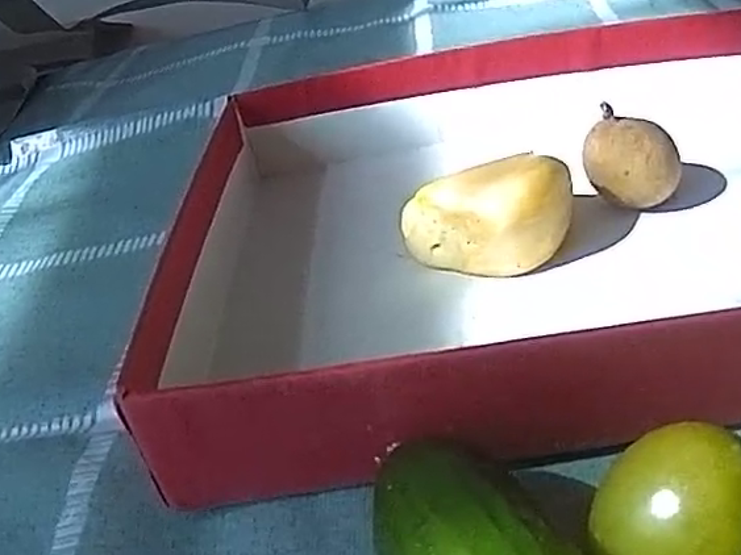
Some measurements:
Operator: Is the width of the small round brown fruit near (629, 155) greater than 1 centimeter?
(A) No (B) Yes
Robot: B
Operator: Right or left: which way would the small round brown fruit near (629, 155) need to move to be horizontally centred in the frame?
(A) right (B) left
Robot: B
